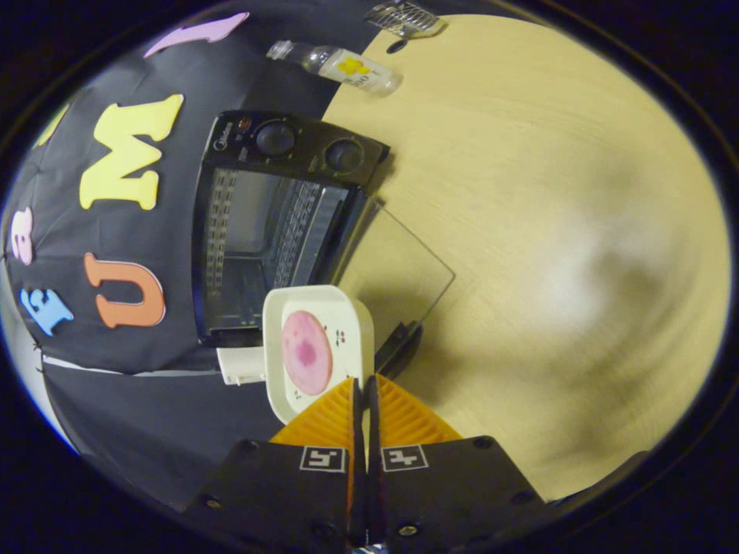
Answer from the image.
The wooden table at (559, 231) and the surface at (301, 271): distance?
0.301 meters
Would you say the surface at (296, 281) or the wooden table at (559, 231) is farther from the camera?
the surface at (296, 281)
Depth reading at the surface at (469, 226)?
0.191 meters
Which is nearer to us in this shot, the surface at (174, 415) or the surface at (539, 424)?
the surface at (539, 424)
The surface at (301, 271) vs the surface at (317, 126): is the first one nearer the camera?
no
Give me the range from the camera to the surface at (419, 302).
0.243 meters
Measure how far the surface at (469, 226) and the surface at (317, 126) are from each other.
0.168 meters
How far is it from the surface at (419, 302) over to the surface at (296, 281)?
0.183 meters
